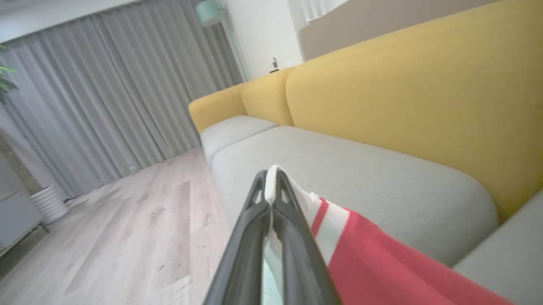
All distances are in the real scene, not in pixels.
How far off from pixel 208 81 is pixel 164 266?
9.043 ft

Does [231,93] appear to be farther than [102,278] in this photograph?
Yes

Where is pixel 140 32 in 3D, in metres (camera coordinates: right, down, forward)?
(-1.725, -1.699, 2.657)

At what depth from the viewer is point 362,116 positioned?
30.74 inches

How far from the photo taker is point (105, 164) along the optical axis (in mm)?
2865

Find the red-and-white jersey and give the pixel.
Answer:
(381, 263)

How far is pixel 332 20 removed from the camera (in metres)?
1.129

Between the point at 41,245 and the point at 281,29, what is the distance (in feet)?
8.992

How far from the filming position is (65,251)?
1464mm

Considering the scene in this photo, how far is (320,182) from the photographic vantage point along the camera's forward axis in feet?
1.891

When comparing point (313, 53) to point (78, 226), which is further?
point (78, 226)

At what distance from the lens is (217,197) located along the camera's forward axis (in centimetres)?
149.6

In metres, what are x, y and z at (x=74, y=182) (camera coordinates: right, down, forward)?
(-2.718, 0.294, 2.763)

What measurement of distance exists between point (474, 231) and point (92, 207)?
9.725ft

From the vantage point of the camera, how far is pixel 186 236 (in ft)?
3.879

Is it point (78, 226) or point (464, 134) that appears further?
point (78, 226)

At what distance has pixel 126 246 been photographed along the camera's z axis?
128.1cm

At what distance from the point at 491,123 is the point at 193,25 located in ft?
11.256
